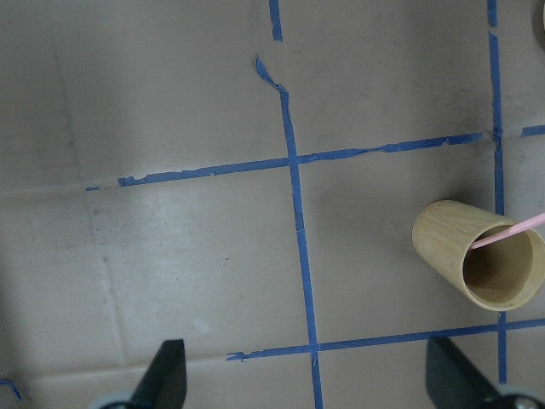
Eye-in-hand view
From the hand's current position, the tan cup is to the right.
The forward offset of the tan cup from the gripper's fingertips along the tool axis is 23.6 cm.
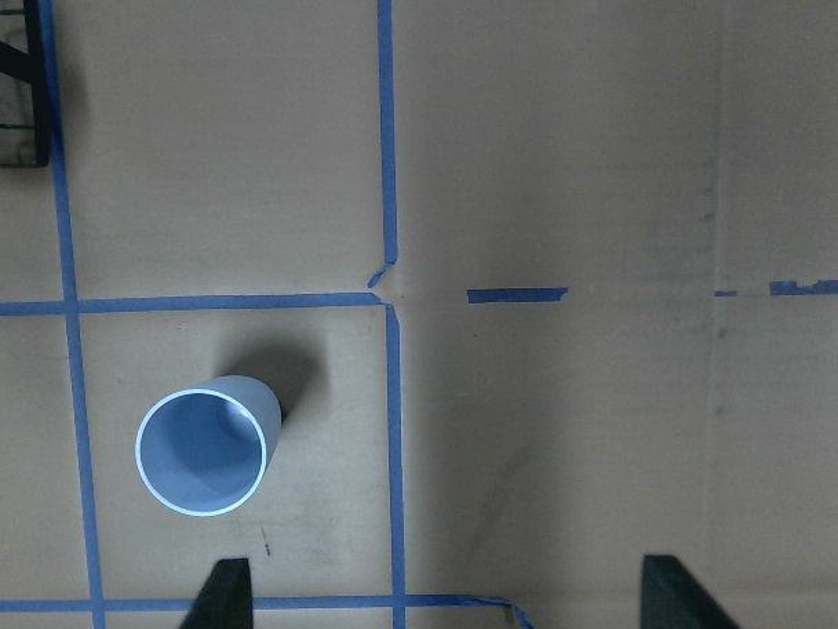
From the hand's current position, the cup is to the left.
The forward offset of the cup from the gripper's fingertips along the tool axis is 30.7 cm.
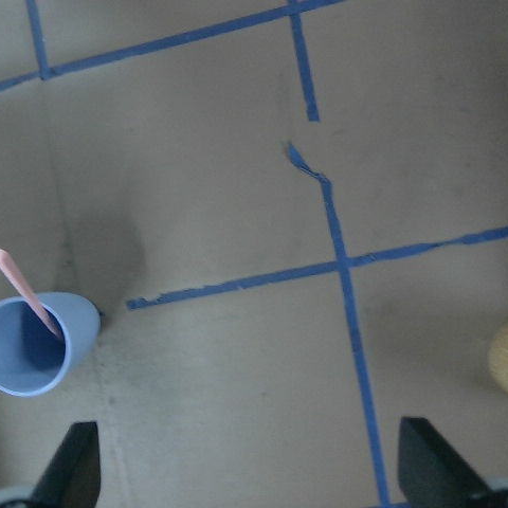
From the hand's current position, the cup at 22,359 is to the left.
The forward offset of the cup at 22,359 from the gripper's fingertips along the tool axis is 27.2 cm.
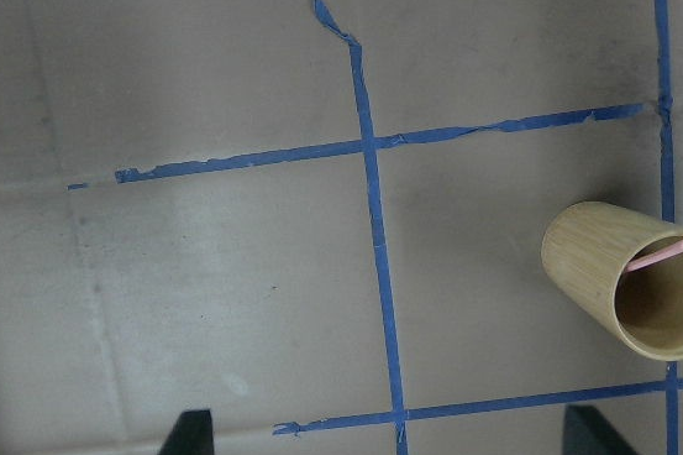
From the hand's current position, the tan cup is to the right.
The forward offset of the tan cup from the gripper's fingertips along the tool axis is 23.7 cm.
